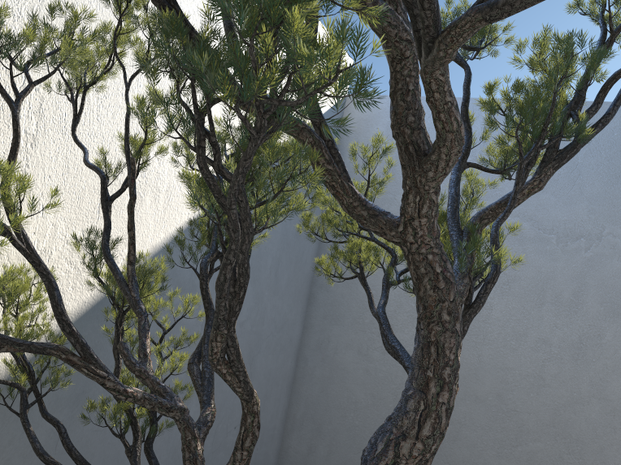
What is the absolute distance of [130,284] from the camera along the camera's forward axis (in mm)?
2156

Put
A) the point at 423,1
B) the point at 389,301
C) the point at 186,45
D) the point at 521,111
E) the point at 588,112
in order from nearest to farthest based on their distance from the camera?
the point at 423,1 < the point at 186,45 < the point at 521,111 < the point at 588,112 < the point at 389,301

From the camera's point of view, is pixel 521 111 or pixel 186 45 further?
pixel 521 111

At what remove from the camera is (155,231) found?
11.5 ft

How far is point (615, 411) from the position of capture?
417 centimetres

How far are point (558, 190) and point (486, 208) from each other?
2.69 meters

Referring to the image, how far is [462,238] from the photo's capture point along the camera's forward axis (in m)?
2.09

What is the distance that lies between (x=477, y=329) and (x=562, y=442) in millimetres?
863

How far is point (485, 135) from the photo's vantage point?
7.71ft

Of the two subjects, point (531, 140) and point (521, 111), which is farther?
point (531, 140)

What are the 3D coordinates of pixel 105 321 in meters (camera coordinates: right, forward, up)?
(-0.93, 3.24, -0.41)

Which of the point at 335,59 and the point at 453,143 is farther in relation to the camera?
the point at 453,143

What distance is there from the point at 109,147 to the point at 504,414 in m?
2.86

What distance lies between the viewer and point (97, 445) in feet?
10.7

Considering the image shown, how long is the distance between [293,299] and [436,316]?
3162 millimetres

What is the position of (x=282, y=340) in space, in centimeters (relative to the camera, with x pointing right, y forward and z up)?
(-19, 484, -73)

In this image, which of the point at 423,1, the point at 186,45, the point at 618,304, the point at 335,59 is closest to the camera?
the point at 335,59

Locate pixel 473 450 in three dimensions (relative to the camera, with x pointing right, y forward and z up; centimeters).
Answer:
(104, 445, -138)

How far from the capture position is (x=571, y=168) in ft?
15.0

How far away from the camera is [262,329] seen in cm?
457

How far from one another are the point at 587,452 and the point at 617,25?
2837 millimetres

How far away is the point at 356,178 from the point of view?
5183 millimetres

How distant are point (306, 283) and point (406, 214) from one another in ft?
10.7
